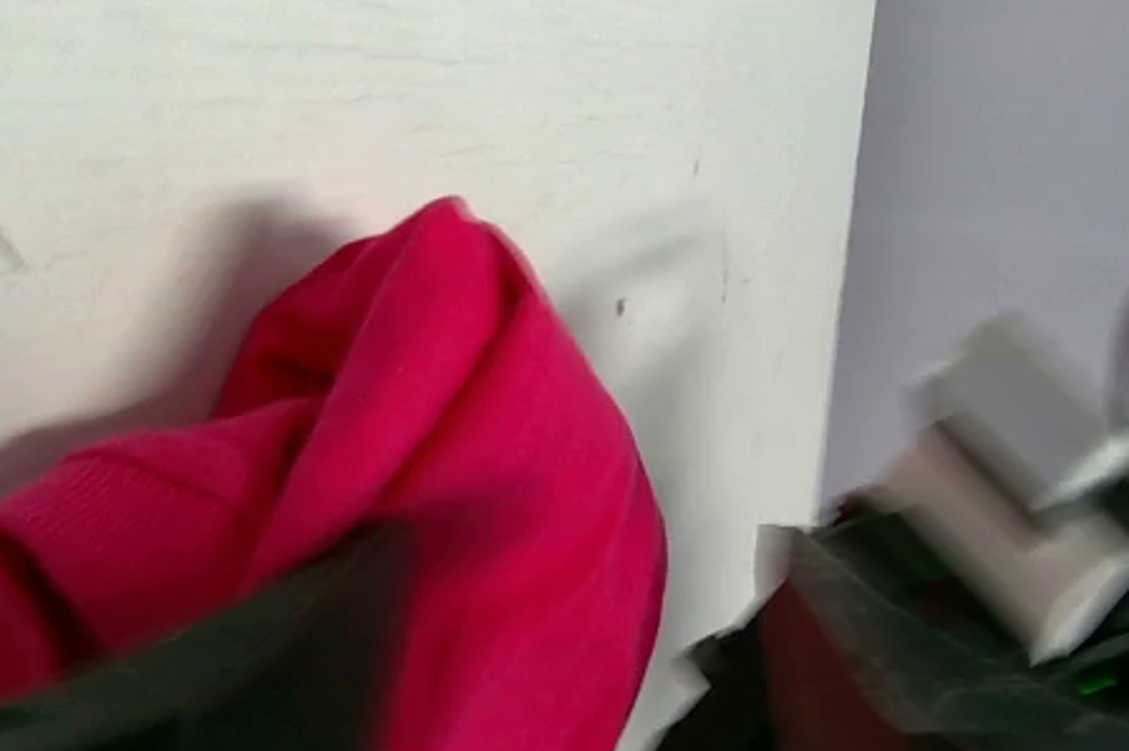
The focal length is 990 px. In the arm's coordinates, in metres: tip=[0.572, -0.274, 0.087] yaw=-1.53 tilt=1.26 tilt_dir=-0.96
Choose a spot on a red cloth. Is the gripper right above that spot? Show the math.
Red cloth: at (414, 389)
Spot straight below the gripper: (454, 524)
Offset right in the image ≈ -0.012 m
Offset up in the image ≈ 0.026 m
Image right, in the arm's axes = (cos(yaw), sin(yaw)) = (cos(-1.53), sin(-1.53)) = (0.041, -0.999)
Image up, in the arm's axes = (-sin(yaw), cos(yaw)) = (0.999, 0.041)
Move = offset right · image right + offset up · image up = -0.012 · (0.041, -0.999) + 0.026 · (0.999, 0.041) = (0.025, 0.013) m
Goal = tip + move = (0.572, -0.274) + (0.025, 0.013) = (0.597, -0.261) m
Distance to move = √(0.025² + 0.013²) = 0.028 m
Lined up (within 0.02 m)? 0.028 ≥ 0.02, so no
